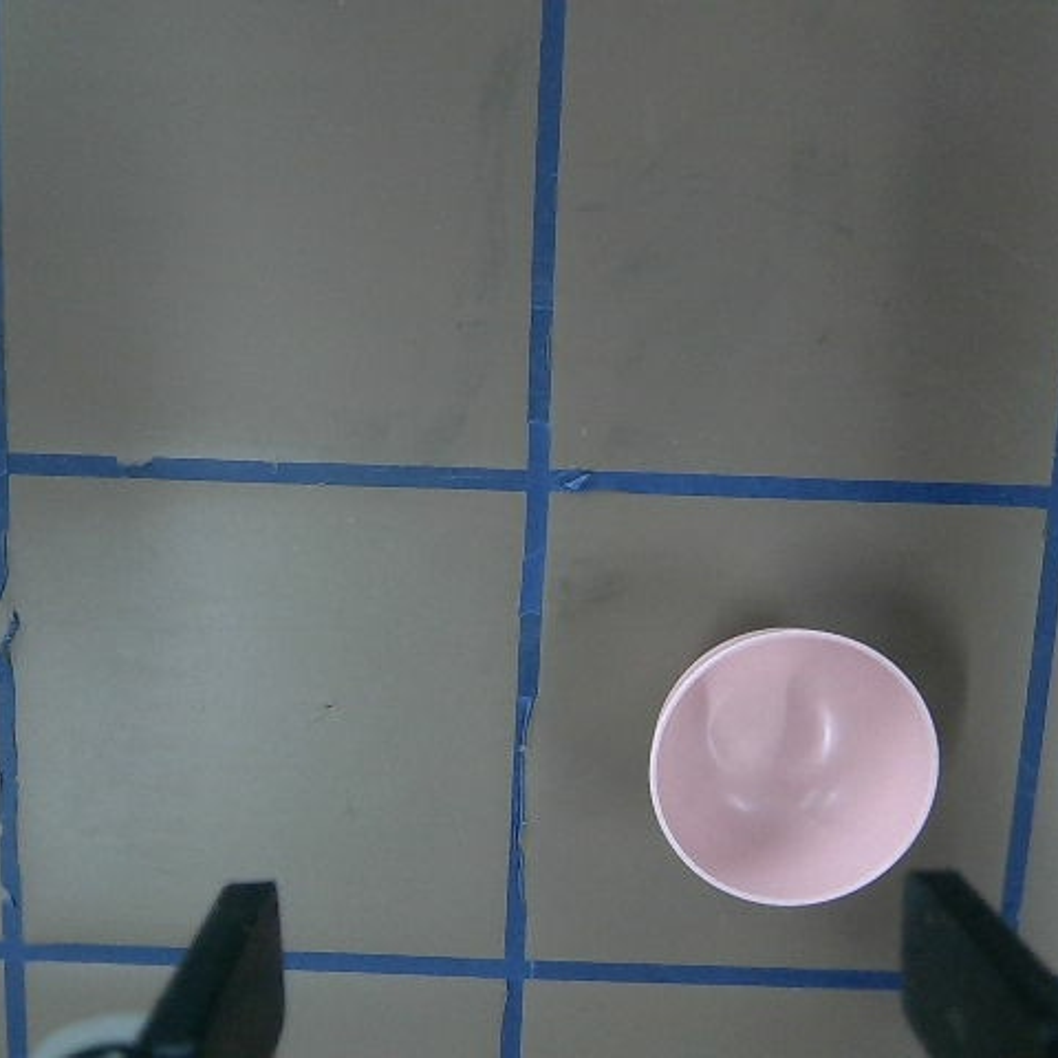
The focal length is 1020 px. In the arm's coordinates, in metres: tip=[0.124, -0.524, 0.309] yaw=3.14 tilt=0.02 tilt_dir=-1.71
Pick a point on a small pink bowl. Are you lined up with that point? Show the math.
Small pink bowl: pixel (796, 754)
Going straight down, the gripper lands at: (539, 604)
Offset right in the picture: about 0.118 m
Offset up in the picture: about -0.074 m
Picture right, in the arm's axes = (cos(yaw), sin(yaw)) = (cos(3.14), sin(3.14)) = (-1.000, 0.002)
Picture up, in the arm's axes = (-sin(yaw), cos(yaw)) = (-0.002, -1.000)
Move = offset right * picture right + offset up * picture up = 0.118 * (-1.000, 0.002) + (-0.074) * (-0.002, -1.000) = (-0.118, 0.074) m
Goal = tip + move = (0.124, -0.524) + (-0.118, 0.074) = (0.006, -0.450) m
Distance to move = sqrt((-0.118)^2 + 0.074^2) = 0.139 m
Lined up (within 0.02 m)? 0.139 >= 0.02, so no
